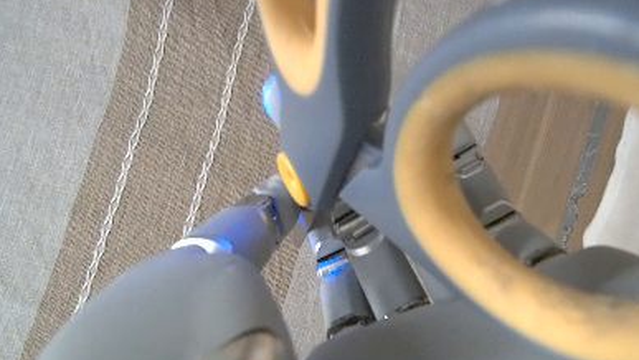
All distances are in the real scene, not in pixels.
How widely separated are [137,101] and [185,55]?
92 mm

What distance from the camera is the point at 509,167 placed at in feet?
1.37

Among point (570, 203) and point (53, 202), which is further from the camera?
point (53, 202)

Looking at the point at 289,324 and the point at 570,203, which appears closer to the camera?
the point at 570,203

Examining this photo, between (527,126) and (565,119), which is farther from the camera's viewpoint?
(527,126)

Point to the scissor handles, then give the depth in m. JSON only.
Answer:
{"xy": [616, 220], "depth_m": 0.201}

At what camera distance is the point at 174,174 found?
56.0 centimetres

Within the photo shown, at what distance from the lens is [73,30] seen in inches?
23.33

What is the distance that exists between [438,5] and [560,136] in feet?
1.05

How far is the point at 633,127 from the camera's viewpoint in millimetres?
211

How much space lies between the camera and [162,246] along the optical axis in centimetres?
54.9

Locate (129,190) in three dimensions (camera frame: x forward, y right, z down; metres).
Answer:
(0.562, -0.268, 0.017)

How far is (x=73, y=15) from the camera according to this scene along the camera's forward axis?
0.59m

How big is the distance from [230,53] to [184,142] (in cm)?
13.7

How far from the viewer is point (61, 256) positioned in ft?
1.82

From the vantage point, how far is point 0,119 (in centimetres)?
58.7

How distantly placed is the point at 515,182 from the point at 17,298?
0.67 m

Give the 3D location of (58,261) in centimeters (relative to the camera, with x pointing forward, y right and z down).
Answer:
(55.6, -36.3, 10.9)
